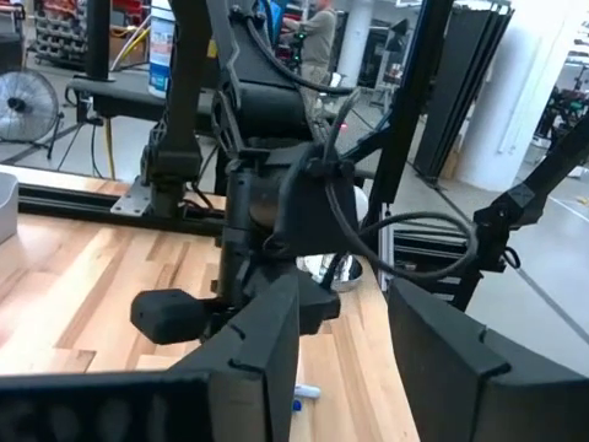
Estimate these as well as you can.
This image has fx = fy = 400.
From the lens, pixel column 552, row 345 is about 1.93 meters away.
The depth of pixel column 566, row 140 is 0.63 meters.
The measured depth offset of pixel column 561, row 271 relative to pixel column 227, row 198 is 2.38 meters.
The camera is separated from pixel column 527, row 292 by 2.37 meters.
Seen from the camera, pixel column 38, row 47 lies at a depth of 4.09 meters.
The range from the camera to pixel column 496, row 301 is 2.22 meters.
